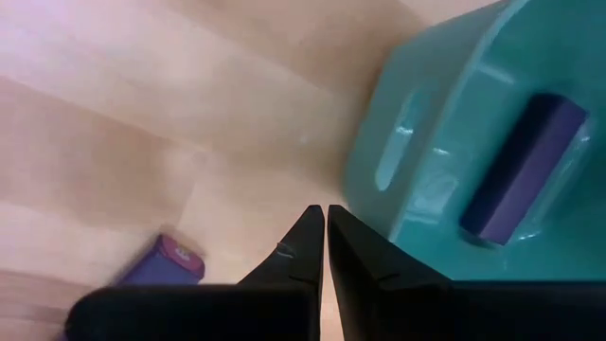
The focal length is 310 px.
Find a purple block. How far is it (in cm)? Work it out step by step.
Location: (552, 119)
Edges: (478, 236), (564, 99)
Span in pixels = √((564 − 478)² + (236 − 99)²) = 162 px
Actual span ≈ 7.8 cm
Depth = focal length × actual span / span in pixels = 310 × 7.8 / 162 = 14.9 cm
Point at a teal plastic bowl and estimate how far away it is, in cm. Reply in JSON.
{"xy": [518, 50], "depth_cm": 13.7}
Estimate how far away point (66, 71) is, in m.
0.105
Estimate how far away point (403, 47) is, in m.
0.122
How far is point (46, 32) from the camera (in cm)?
10.0
